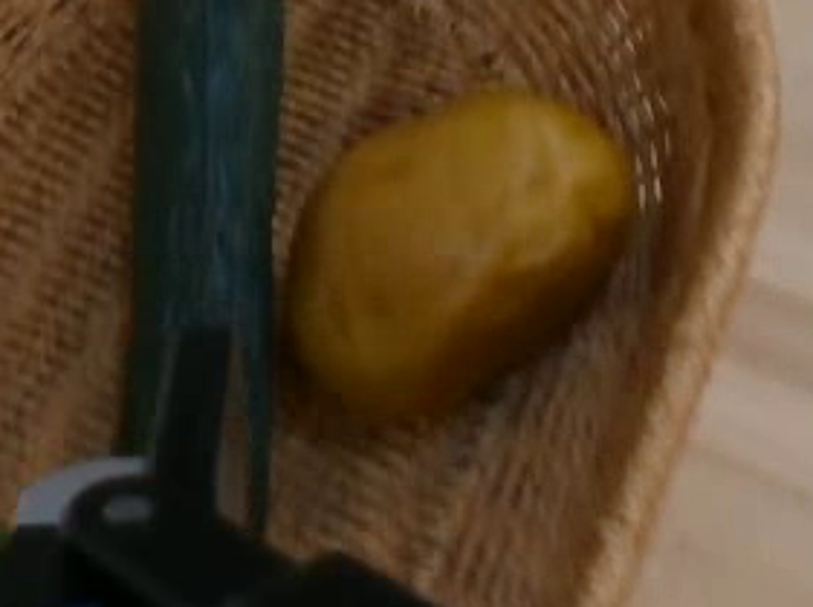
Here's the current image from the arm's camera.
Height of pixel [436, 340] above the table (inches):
1.9
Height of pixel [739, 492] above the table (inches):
0.0
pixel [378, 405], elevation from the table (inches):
1.2
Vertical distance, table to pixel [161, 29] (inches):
3.1
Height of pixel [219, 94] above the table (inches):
3.0
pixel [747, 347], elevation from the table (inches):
0.0
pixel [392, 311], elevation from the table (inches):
2.1
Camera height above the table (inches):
16.1
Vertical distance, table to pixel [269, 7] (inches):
3.0
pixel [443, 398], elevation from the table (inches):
1.1
